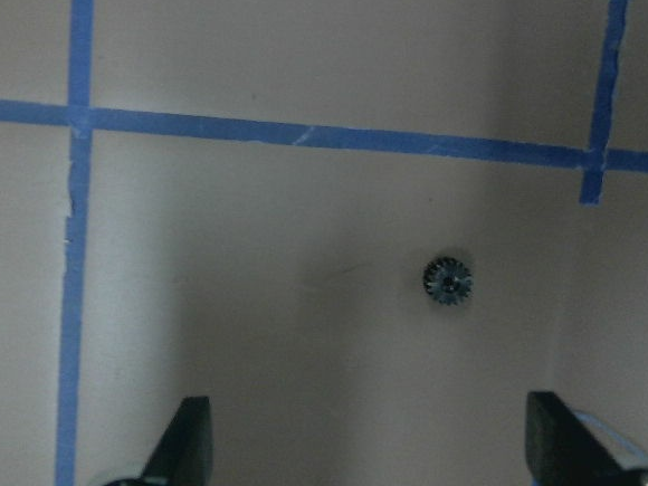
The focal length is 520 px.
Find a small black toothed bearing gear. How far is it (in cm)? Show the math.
Position in the image: (447, 276)
Endpoints: (423, 280), (472, 280)
Span in pixels = 472 − 423 = 49 px
Physical span ≈ 2.3 cm
Distance = focal length × physical span / span in pixels = 520 × 2.3 / 49 = 24.4 cm
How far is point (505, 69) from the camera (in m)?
0.241
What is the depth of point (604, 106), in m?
0.244
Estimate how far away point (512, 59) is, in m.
0.241
